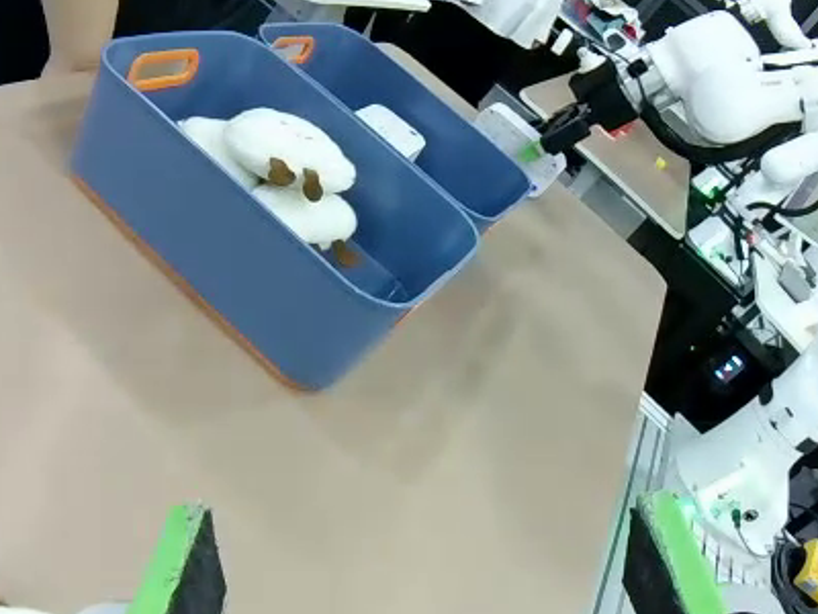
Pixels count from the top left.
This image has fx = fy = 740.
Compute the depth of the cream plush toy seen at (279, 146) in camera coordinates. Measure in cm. It's roughly 51.0 cm from the lens.
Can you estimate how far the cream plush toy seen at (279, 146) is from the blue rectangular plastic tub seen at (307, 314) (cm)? Best guess: 14.3 cm.
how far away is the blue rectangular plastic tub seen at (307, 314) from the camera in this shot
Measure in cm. 44.0 cm, roughly.
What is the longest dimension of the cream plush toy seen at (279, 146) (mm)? Maybe 103 mm.
